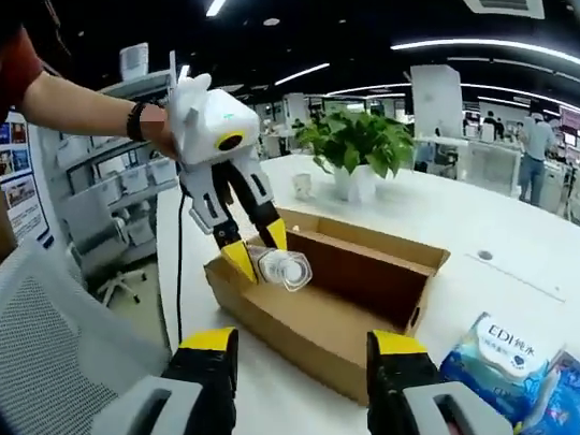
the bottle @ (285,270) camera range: 0.17m
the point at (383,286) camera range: 0.29m
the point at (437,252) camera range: 0.35m
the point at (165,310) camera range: 0.36m
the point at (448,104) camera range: 3.75m
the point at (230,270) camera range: 0.36m
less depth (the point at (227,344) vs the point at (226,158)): the point at (227,344)
